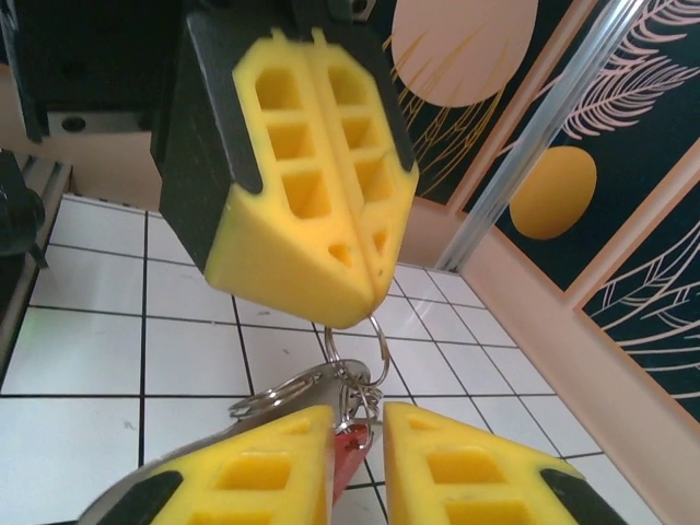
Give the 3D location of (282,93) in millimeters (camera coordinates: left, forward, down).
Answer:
(15, 96, -39)

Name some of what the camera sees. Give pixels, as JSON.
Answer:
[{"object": "keyring", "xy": [352, 395]}, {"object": "key", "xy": [350, 451]}]

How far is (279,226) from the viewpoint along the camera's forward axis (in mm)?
85

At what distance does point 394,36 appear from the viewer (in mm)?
639

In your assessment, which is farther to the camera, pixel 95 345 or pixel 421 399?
pixel 421 399

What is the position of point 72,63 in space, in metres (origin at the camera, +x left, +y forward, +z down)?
(0.064, 0.099, -0.047)

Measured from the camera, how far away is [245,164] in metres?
0.083

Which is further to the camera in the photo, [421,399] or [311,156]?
[421,399]

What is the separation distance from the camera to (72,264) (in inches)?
17.95

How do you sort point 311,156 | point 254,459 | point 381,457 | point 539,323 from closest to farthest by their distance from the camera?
point 254,459
point 311,156
point 381,457
point 539,323

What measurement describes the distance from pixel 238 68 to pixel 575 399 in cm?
75.9

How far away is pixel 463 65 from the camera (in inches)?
27.64

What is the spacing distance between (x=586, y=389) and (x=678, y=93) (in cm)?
46.8

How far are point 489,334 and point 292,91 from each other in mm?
713

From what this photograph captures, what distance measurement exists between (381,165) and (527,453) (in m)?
0.069

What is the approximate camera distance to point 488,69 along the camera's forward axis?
2.363 ft

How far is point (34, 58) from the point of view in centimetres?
9.4

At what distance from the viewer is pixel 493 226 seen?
0.895 meters
